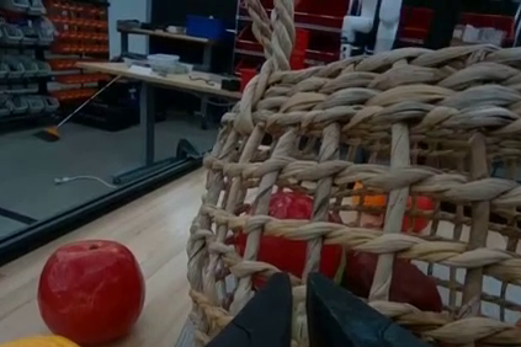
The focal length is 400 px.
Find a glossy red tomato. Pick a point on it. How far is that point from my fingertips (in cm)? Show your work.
Where the fingertips would meet: at (305, 295), depth ≈ 11.0 cm
Glossy red tomato: at (90, 288), depth ≈ 29.6 cm
Ahead = object depth - fingertip depth = 29.6 - 11.0 = 18.6 cm
Right of the fingertips ≈ -14.3 cm
Down from the fingertips ≈ 2.8 cm
Distance = √(ahead² + right² + down²) = √(18.6² + (-14.3)² + 2.8²) = 23.6 cm
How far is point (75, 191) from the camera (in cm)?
243.7
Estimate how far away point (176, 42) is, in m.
3.853
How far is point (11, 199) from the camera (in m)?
2.210
